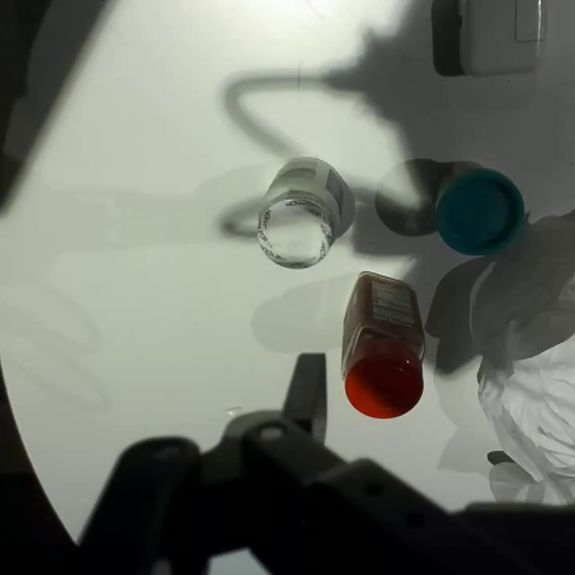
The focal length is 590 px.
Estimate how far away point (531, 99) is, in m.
0.366
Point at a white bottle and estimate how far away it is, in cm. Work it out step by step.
Location: (298, 215)
Opposite edges: (263, 206), (340, 220)
Span in the image = sqrt((340 - 263)^2 + (220 - 206)^2) = 78 px
Real span: about 4.2 cm
Depth = focal length * real span / span in the image = 590 * 4.2 / 78 = 31.8 cm
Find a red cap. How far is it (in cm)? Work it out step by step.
Location: (384, 364)
Opposite edges: (379, 418), (389, 339)
Span in the image = sqrt((389 - 379)^2 + (418 - 339)^2) = 80 px
Real span: about 4.2 cm
Depth = focal length * real span / span in the image = 590 * 4.2 / 80 = 31.0 cm
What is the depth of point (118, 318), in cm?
43.0
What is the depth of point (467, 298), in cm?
42.5
